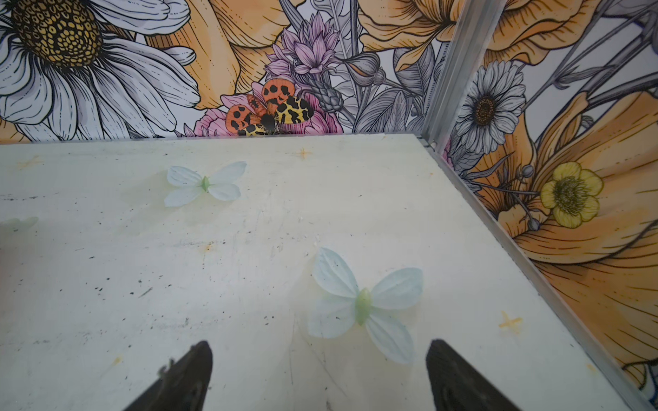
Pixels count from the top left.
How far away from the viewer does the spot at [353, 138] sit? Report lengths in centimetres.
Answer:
39.9 cm.
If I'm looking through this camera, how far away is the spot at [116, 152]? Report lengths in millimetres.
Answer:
342 mm.
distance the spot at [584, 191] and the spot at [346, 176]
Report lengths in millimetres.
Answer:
251 mm.
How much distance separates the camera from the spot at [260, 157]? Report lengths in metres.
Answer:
0.350 m.
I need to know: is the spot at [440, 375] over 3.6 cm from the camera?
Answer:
Yes.
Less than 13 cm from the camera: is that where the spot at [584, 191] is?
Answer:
No.
